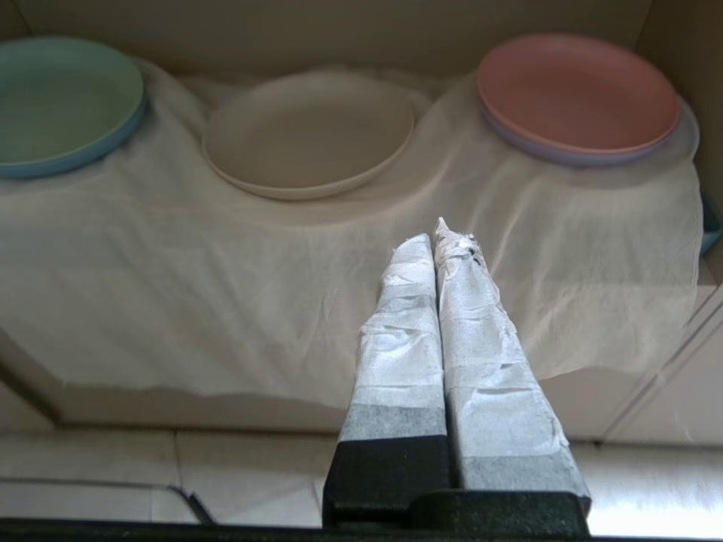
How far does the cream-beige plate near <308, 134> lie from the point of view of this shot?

That's 0.494 metres.

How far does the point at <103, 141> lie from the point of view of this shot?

That's 0.457 metres.

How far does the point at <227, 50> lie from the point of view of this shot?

That's 0.647 metres.

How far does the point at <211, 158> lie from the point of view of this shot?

That's 0.448 metres.

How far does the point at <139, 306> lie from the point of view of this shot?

That's 0.496 metres.

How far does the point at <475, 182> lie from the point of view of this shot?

That's 0.431 metres.

